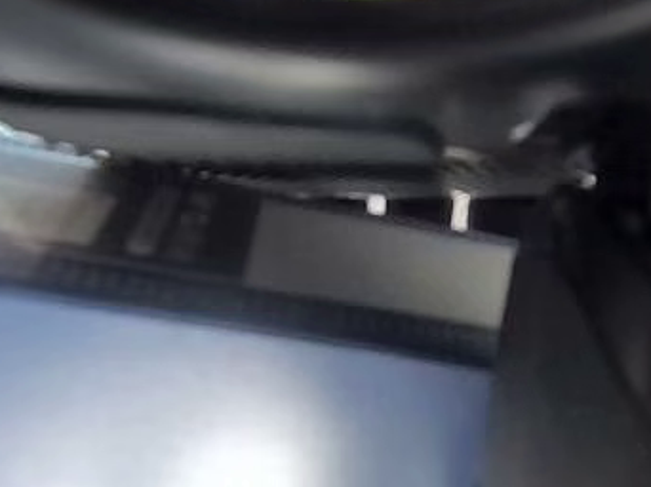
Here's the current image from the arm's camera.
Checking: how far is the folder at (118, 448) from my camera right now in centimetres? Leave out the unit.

8

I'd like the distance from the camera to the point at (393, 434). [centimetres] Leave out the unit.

8

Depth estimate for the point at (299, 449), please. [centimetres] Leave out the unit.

8

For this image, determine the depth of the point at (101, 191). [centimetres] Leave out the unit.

9

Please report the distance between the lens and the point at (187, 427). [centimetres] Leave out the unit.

8

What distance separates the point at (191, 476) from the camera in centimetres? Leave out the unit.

8

